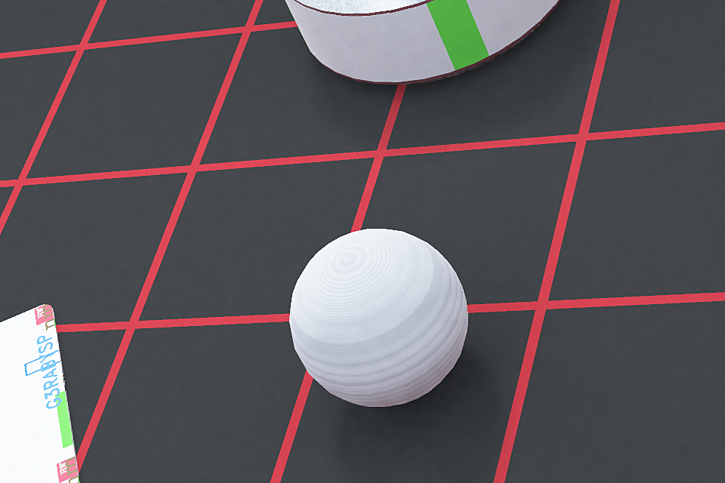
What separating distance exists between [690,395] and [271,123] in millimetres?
173

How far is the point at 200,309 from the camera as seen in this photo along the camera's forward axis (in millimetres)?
589

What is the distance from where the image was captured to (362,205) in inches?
23.43

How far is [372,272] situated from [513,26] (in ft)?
0.400

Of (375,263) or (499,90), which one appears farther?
(499,90)

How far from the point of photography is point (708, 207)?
1.804 feet

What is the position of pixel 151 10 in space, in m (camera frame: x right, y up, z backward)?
(-0.066, 0.072, -0.692)

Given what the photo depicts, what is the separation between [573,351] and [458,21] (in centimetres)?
11.3

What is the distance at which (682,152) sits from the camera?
0.566 metres

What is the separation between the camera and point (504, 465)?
0.516 m

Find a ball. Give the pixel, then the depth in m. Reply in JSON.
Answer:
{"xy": [378, 318], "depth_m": 0.511}

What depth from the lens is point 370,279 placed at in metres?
0.513

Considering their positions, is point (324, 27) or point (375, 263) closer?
point (375, 263)

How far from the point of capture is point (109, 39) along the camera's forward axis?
68.9cm

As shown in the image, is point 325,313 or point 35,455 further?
point 35,455

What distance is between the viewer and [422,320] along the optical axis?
514 mm

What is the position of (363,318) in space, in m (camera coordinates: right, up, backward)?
(0.000, -0.018, -0.511)

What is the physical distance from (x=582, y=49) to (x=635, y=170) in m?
0.054
